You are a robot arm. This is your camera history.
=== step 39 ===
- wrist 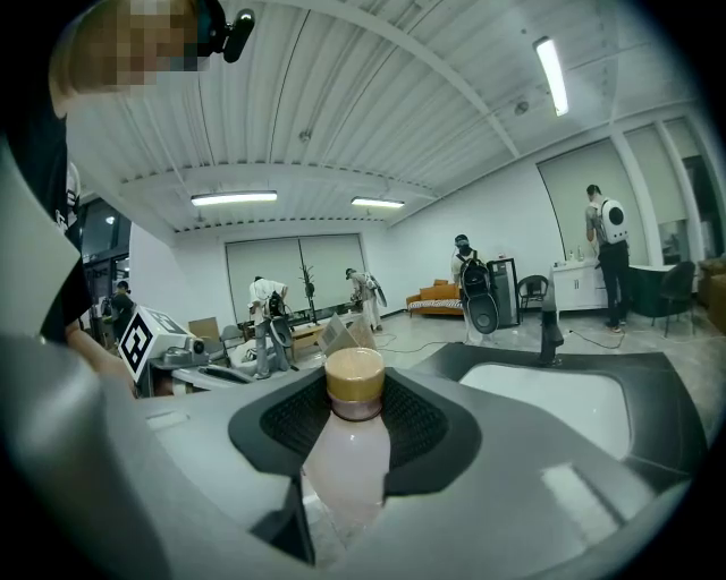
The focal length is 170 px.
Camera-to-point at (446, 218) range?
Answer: 3.55 metres.
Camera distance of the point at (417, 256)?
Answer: 4.48 metres.
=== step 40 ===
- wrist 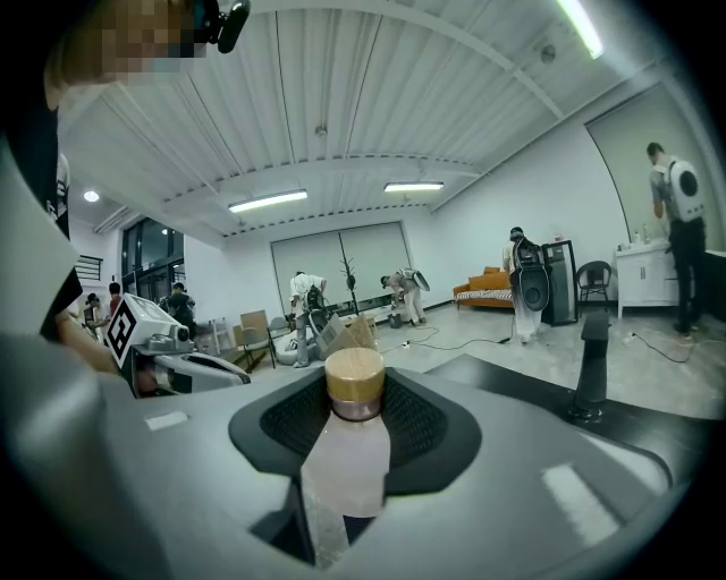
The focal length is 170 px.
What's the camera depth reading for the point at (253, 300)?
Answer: 3.62 metres.
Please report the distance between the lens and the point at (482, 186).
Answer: 2.84 metres.
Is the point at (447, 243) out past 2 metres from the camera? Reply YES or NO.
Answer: YES.
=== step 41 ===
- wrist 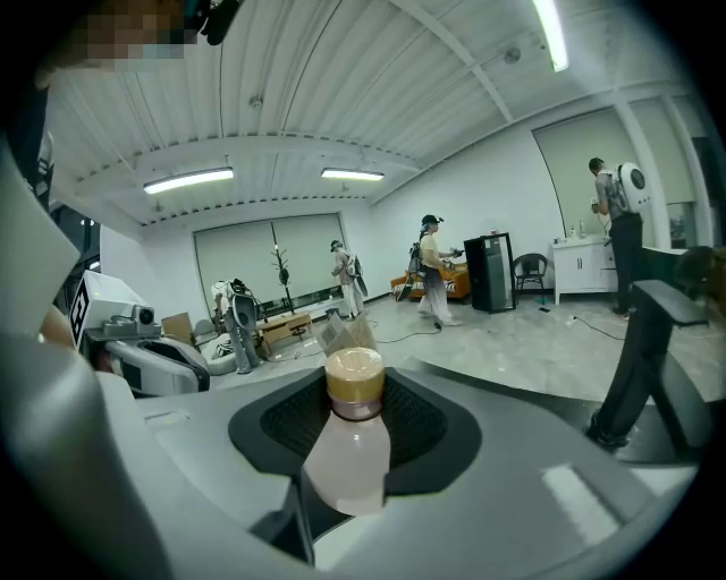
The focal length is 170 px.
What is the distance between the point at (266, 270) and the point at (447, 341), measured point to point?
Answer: 3.64 metres.
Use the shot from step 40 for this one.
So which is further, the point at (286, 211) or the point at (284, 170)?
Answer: The point at (286, 211).
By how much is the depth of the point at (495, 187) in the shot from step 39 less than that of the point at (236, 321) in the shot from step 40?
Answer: 0.99 metres.
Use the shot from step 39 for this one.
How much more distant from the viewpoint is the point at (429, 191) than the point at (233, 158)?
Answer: 1.88 metres.
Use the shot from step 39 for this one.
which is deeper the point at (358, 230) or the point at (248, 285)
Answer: The point at (358, 230).
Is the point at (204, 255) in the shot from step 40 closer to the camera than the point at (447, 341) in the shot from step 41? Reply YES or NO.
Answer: NO.
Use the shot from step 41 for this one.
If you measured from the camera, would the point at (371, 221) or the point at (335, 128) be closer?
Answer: The point at (335, 128).
